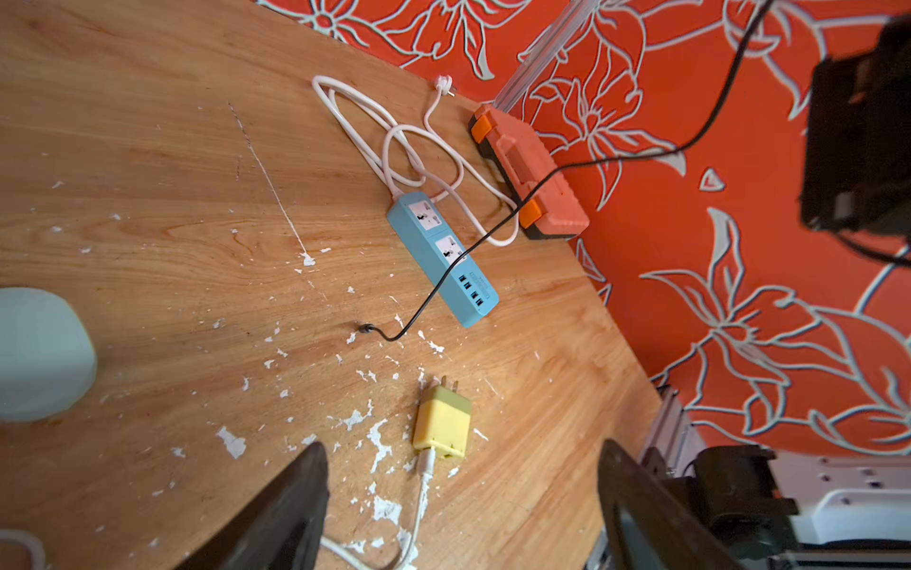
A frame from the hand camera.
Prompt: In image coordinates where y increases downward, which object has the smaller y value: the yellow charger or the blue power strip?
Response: the blue power strip

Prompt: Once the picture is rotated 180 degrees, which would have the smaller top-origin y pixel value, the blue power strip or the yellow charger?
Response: the yellow charger

